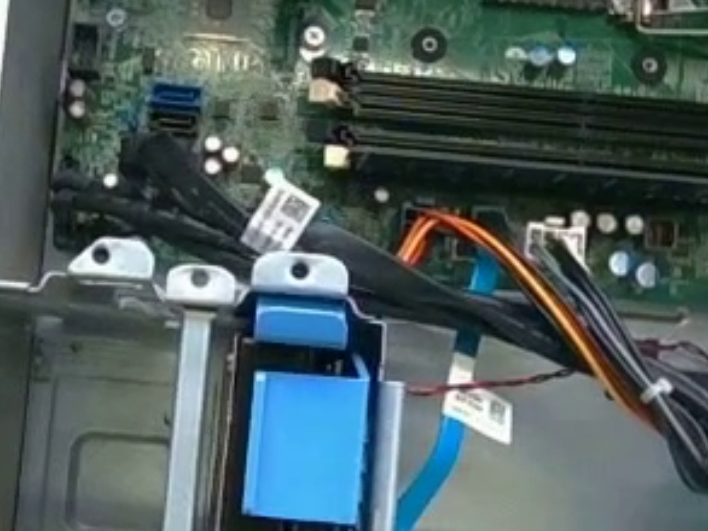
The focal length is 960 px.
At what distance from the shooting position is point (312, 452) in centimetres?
17.0

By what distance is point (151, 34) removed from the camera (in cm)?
31.6

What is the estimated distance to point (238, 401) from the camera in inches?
6.85

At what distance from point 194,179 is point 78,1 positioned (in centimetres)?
10.1

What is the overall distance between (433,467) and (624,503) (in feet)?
0.36

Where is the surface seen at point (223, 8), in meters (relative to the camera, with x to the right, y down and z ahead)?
(-0.044, -0.086, 0.320)

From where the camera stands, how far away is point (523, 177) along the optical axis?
305mm

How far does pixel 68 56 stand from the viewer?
30.5 cm

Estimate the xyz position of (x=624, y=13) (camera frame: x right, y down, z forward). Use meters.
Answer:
(0.090, -0.084, 0.333)

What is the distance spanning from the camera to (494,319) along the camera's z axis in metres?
0.27

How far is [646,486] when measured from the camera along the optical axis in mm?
340

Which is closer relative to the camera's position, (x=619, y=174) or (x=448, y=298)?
(x=448, y=298)

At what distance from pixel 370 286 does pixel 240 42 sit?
0.11 m

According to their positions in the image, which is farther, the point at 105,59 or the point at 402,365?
the point at 105,59

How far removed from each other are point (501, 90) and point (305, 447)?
184mm

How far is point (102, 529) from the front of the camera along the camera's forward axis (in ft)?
1.02

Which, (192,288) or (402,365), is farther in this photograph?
(402,365)
